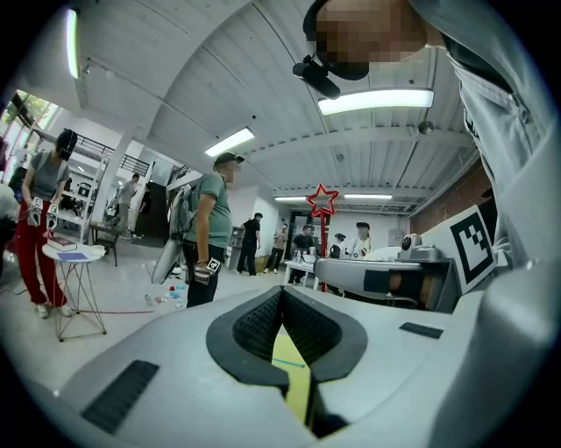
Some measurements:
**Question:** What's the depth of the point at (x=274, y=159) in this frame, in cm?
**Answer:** 307.8 cm.

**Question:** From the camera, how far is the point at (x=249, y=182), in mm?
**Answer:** The camera is 4611 mm from the point at (x=249, y=182).

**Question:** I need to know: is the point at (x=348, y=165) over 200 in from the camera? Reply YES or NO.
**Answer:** NO

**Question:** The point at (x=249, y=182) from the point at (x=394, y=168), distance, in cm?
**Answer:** I'd say 435.6 cm.

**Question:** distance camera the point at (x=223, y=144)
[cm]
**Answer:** About 204.5 cm.

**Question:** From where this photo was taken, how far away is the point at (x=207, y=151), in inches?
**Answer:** 89.4 in or so.

